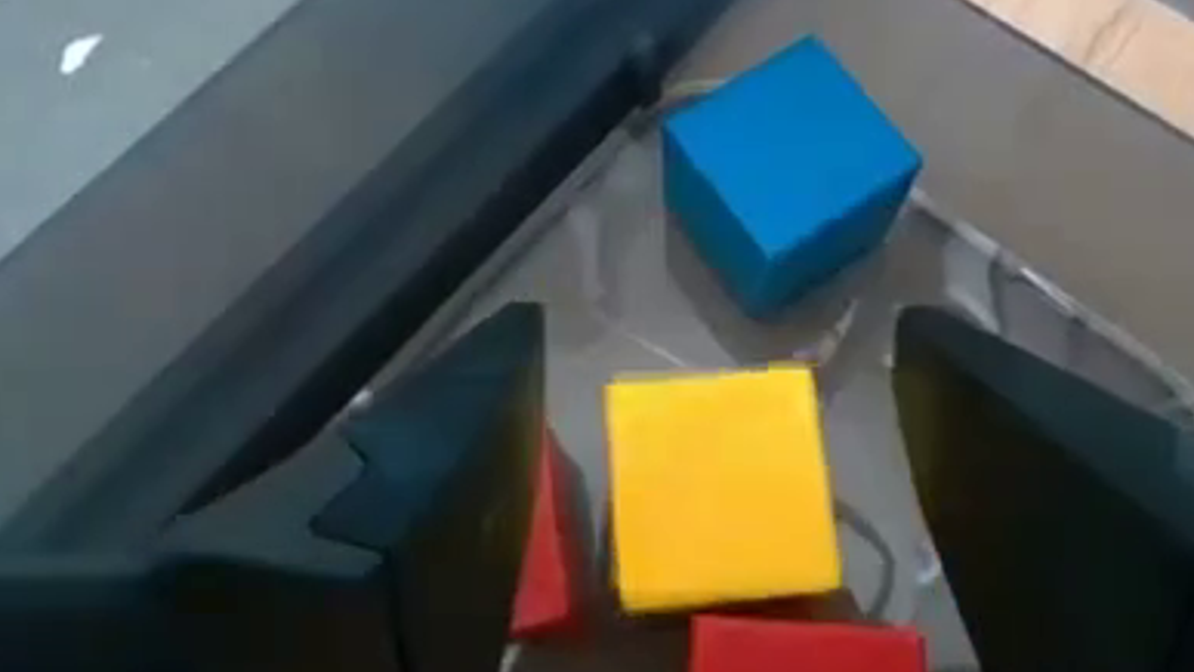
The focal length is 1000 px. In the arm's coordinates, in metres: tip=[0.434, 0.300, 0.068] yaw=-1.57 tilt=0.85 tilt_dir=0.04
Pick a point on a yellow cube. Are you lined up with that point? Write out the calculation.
Yellow cube: at (726, 537)
Where the gripper would land if lowered vertically: (713, 441)
Offset right in the image: about 0.001 m
Offset up in the image: about -0.013 m
Image right, in the arm's axes = (cos(yaw), sin(yaw)) = (cos(-1.57), sin(-1.57)) = (0.001, -1.000)
Image up, in the arm's axes = (-sin(yaw), cos(yaw)) = (1.000, 0.001)
Move = offset right * image right + offset up * image up = 0.001 * (0.001, -1.000) + (-0.013) * (1.000, 0.001) = (-0.013, -0.001) m
Goal = tip + move = (0.434, 0.300) + (-0.013, -0.001) = (0.421, 0.299) m
Length of the move = sqrt((-0.013)^2 + (-0.001)^2) = 0.013 m
Lined up (within 0.02 m)? 0.013 < 0.02, so yes
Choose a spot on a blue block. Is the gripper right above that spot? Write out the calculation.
Blue block: at (788, 155)
Where the gripper would land if lowered vertically: (713, 441)
Offset right in the image: about 0.013 m
Offset up in the image: about 0.044 m
Image right, in the arm's axes = (cos(yaw), sin(yaw)) = (cos(-1.57), sin(-1.57)) = (0.001, -1.000)
Image up, in the arm's axes = (-sin(yaw), cos(yaw)) = (1.000, 0.001)
Move = offset right * image right + offset up * image up = 0.013 * (0.001, -1.000) + 0.044 * (1.000, 0.001) = (0.044, -0.013) m
Goal = tip + move = (0.434, 0.300) + (0.044, -0.013) = (0.478, 0.287) m
Length of the move = sqrt(0.044^2 + (-0.013)^2) = 0.046 m
Lined up (within 0.02 m)? 0.046 >= 0.02, so no
